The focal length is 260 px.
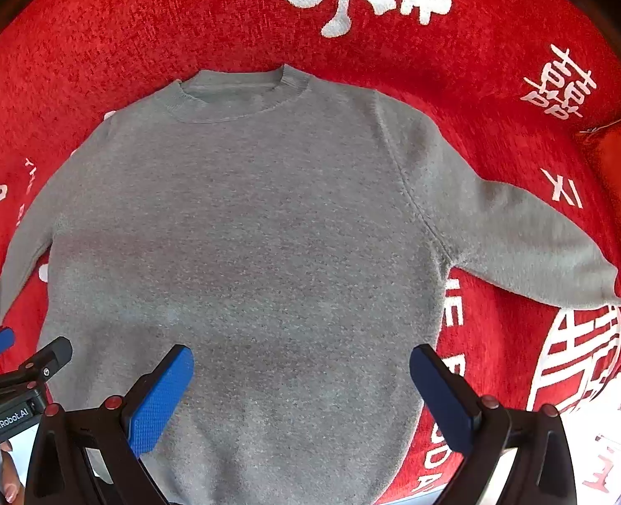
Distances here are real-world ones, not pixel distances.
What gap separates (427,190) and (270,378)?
0.628 ft

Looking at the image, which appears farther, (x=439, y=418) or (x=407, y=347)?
(x=407, y=347)

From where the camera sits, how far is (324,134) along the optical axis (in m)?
0.21

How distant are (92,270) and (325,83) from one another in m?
0.28

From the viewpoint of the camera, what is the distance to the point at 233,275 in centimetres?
17.7

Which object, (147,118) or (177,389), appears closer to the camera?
(177,389)

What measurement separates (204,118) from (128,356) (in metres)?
0.22

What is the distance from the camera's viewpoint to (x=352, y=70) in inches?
8.84

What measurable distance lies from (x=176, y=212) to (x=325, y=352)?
156mm

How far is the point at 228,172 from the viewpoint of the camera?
0.20 m

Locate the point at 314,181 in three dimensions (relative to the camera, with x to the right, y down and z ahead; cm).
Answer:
(0.4, -5.5, 19.6)

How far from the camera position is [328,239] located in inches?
7.33

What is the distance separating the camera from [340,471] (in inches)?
5.75

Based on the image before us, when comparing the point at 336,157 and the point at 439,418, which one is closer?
the point at 439,418

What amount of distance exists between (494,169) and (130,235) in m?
0.37

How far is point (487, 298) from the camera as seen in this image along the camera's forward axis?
0.19m

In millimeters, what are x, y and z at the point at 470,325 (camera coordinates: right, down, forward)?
(137, 59, 183)

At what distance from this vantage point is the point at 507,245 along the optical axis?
193mm

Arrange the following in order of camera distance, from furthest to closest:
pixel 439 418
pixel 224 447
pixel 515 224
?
pixel 515 224, pixel 224 447, pixel 439 418

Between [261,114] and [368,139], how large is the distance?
0.326 feet

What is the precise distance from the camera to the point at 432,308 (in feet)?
0.58

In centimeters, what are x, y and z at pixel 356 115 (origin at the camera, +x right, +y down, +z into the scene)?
(4.3, -12.7, 21.3)

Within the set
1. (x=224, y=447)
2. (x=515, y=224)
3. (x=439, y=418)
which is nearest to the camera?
(x=439, y=418)
